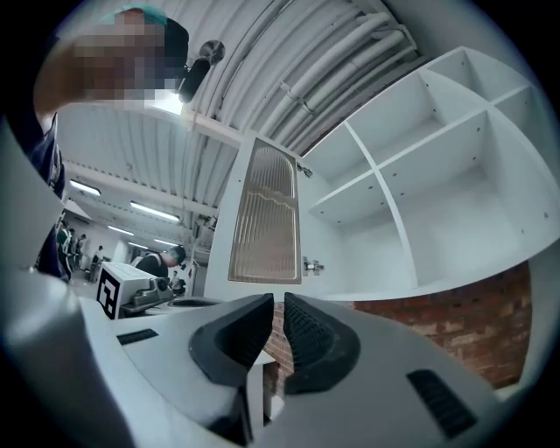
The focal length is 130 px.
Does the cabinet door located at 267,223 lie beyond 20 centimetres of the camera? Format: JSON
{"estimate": true}
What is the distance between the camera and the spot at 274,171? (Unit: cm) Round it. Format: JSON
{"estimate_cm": 47}
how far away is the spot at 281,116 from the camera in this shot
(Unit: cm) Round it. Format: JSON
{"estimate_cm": 92}
